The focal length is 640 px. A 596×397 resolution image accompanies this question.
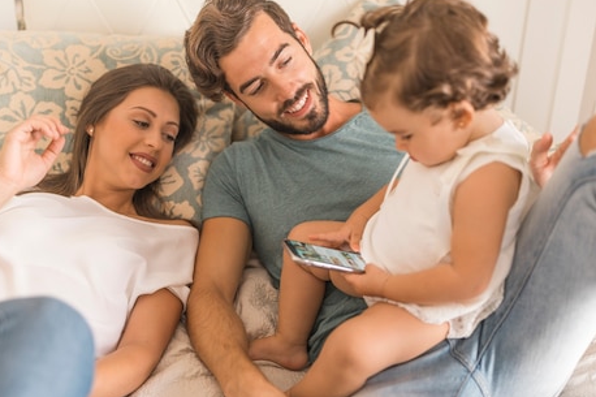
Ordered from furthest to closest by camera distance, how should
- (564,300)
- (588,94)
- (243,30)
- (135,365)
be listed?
(588,94) > (243,30) > (135,365) > (564,300)

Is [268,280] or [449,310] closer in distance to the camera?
[449,310]

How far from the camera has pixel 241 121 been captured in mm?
1752

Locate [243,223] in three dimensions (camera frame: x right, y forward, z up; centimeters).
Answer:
(-12, 146, -6)

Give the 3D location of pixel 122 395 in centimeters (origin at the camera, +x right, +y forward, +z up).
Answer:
(-30, 108, -34)

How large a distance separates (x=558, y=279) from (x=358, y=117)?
68cm

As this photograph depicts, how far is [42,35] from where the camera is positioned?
1685 mm

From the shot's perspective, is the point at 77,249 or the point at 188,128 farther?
the point at 188,128

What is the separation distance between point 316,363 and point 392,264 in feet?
0.67

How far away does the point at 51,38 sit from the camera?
5.50ft

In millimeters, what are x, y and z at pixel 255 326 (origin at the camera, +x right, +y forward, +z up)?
(-89, 1334, -267)

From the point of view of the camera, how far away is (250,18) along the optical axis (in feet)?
4.60

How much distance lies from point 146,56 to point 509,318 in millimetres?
1158

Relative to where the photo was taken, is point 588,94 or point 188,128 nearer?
point 188,128

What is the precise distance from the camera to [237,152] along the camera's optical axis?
1.54 metres

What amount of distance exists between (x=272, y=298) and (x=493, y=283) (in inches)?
22.5

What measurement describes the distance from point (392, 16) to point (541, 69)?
1426mm

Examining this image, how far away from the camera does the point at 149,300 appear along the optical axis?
1.25 meters

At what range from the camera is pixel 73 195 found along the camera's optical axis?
1.44 m

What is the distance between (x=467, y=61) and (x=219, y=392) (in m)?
0.71

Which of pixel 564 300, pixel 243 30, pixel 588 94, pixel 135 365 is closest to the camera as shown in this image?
pixel 564 300

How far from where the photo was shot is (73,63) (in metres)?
1.65

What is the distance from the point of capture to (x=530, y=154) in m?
1.10
